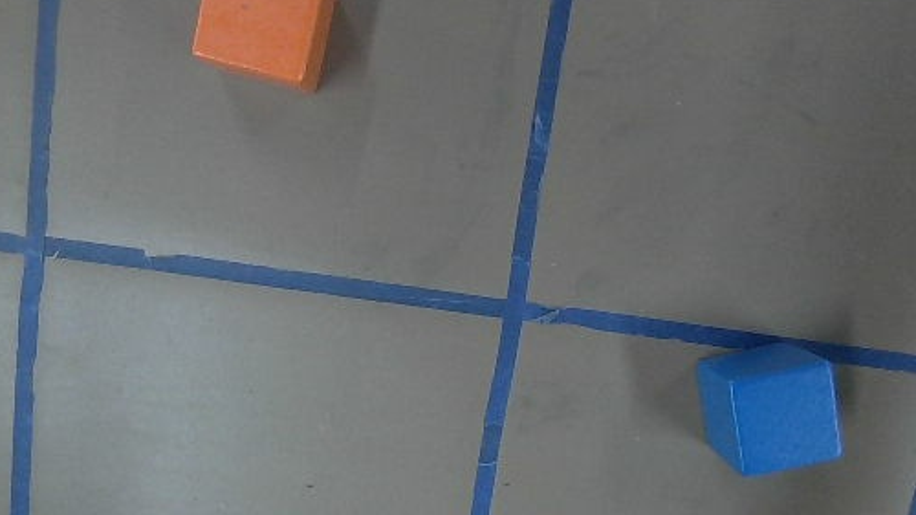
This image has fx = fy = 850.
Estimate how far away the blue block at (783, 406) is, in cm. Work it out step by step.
True size ≈ 6.4 cm
Edge pixels: (704, 419), (836, 399)
Size in the image = √((836 − 704)² + (419 − 399)²) = 134 px
Distance = focal length × true size ÷ size in the image = 850 × 6.4 ÷ 134 = 40.6 cm
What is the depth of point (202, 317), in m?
0.439
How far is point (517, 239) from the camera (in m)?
0.433
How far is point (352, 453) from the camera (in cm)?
45.5
